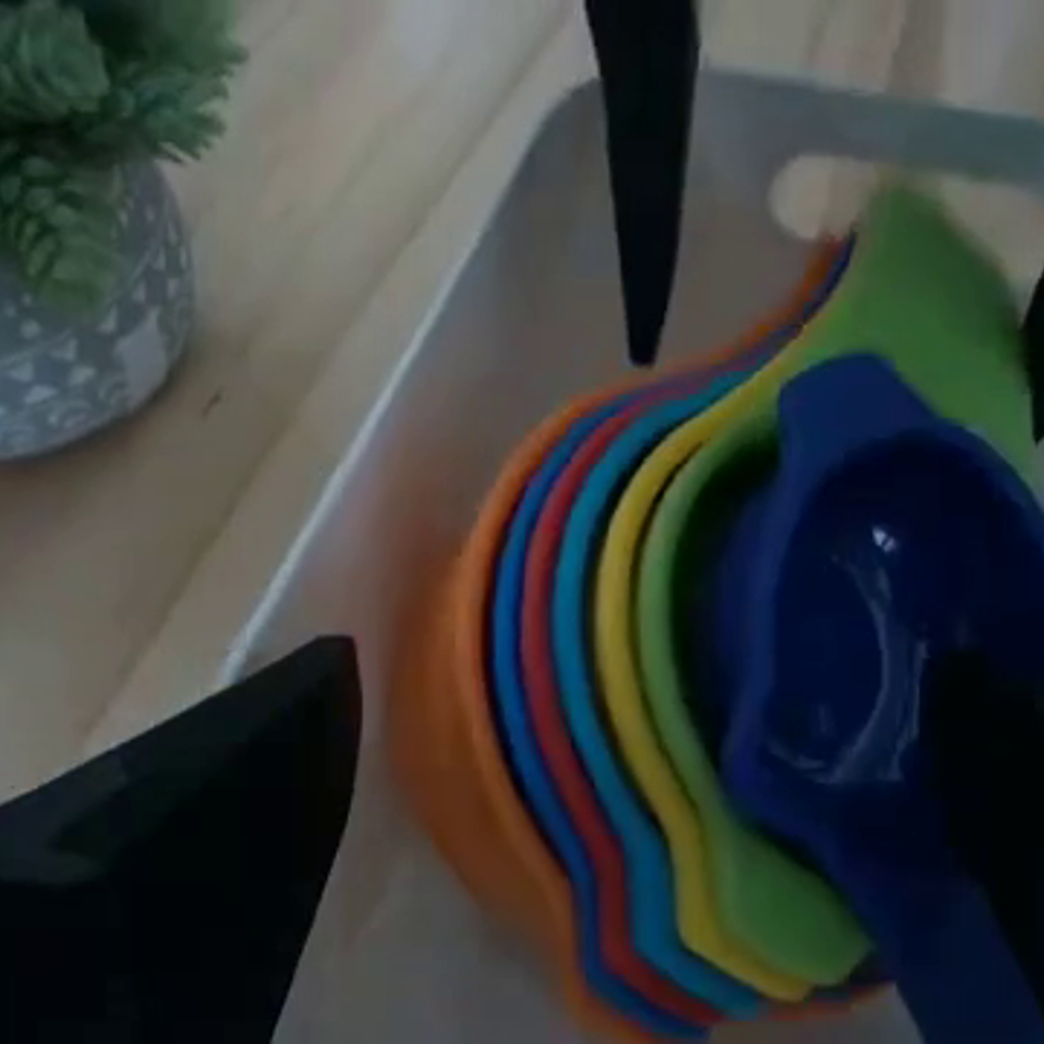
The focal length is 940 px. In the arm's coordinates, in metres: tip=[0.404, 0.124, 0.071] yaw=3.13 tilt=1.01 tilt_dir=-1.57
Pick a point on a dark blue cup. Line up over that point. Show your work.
Dark blue cup: pixel (891, 645)
Spot straight below the gripper: (664, 695)
Error right in the image ≈ 0.027 m
Error up in the image ≈ 0.004 m
Image right, in the arm's axes = (cos(yaw), sin(yaw)) = (cos(3.13), sin(3.13)) = (-1.000, 0.012)
Image up, in the arm's axes = (-sin(yaw), cos(yaw)) = (-0.012, -1.000)
Move = error right × image right + error up × image up = 0.027 × (-1.000, 0.012) + 0.004 × (-0.012, -1.000) = (-0.027, -0.004) m
Target = tip + move = (0.404, 0.124) + (-0.027, -0.004) = (0.377, 0.120) m
Distance to move = √((-0.027)² + (-0.004)²) = 0.027 m
Lined up already (within 0.02 m)? 0.027 ≥ 0.02, so no
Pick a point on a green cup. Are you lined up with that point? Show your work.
Green cup: pixel (938, 320)
Spot straight below the gripper: (664, 695)
Error right in the image ≈ 0.039 m
Error up in the image ≈ 0.046 m
Image right, in the arm's axes = (cos(yaw), sin(yaw)) = (cos(3.13), sin(3.13)) = (-1.000, 0.012)
Image up, in the arm's axes = (-sin(yaw), cos(yaw)) = (-0.012, -1.000)
Move = error right × image right + error up × image up = 0.039 × (-1.000, 0.012) + 0.046 × (-0.012, -1.000) = (-0.040, -0.046) m
Target = tip + move = (0.404, 0.124) + (-0.040, -0.046) = (0.364, 0.078) m
Distance to move = √((-0.040)² + (-0.046)²) = 0.061 m
Lined up (within 0.02 m)? 0.061 ≥ 0.02, so no
